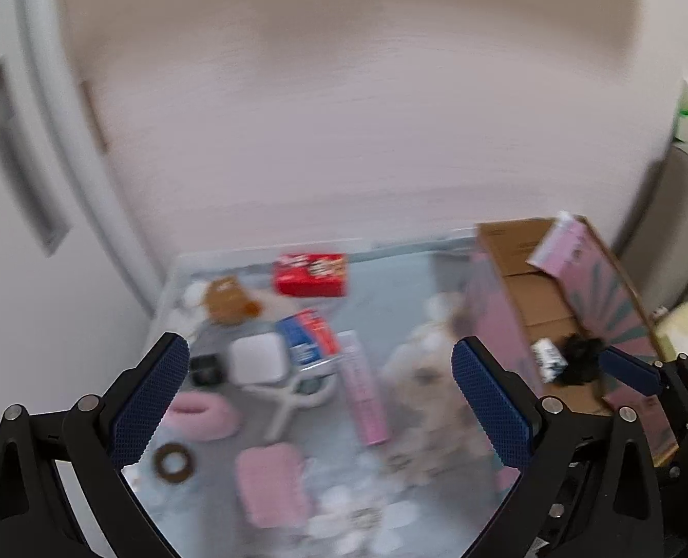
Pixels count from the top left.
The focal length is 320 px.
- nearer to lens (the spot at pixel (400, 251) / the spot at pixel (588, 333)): The spot at pixel (588, 333)
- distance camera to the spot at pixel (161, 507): 20.6 centimetres
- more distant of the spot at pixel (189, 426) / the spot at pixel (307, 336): The spot at pixel (307, 336)
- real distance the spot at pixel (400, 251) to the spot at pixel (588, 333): 30.5 centimetres
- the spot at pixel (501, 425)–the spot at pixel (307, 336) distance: 27.5 centimetres
